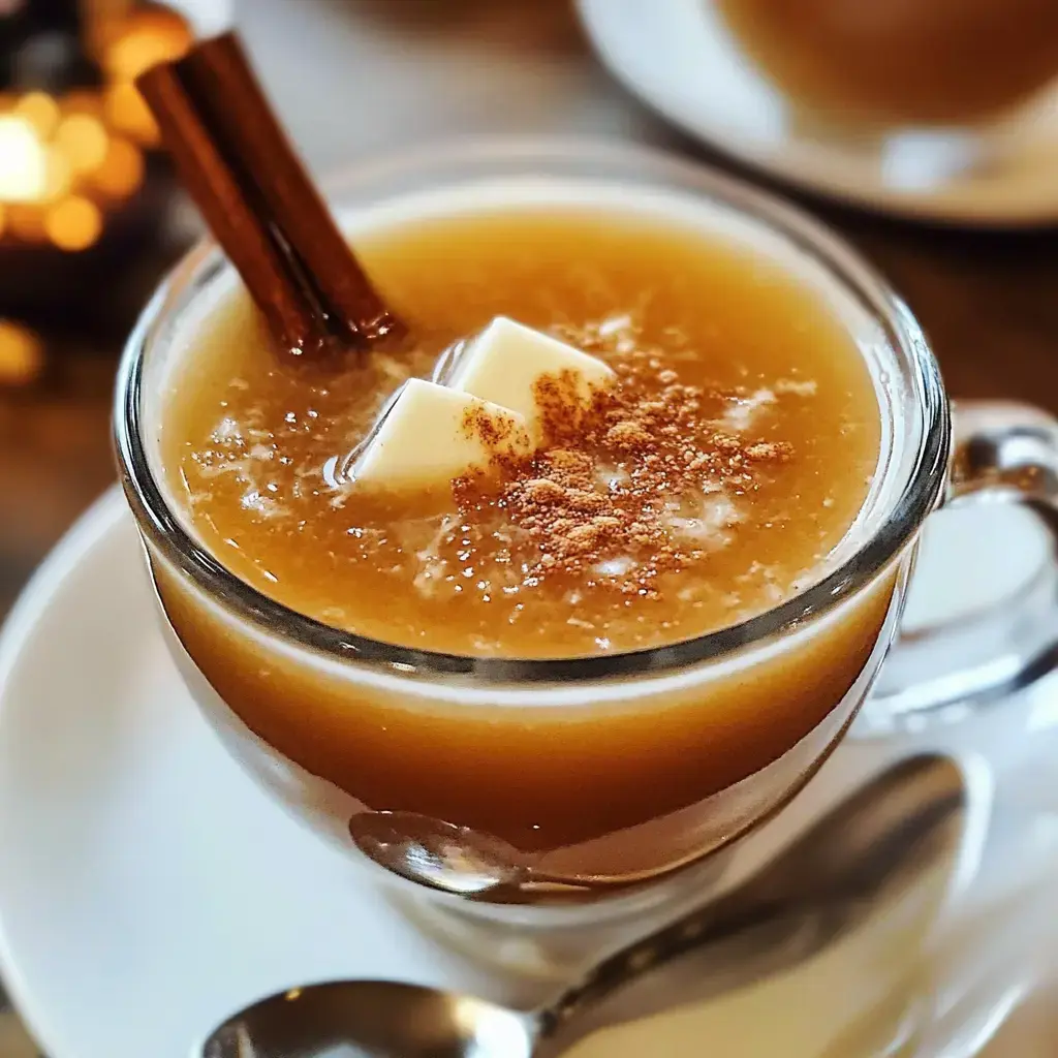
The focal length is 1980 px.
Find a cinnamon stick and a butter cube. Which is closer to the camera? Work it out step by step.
Cinnamon stick: at (261, 201), depth ≈ 24.5 cm
Butter cube: at (437, 438), depth ≈ 21.2 cm
Compare the depths: 21.2 < 24.5
Closer: butter cube
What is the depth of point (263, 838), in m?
0.242
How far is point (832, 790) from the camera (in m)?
0.247
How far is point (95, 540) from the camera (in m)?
0.271
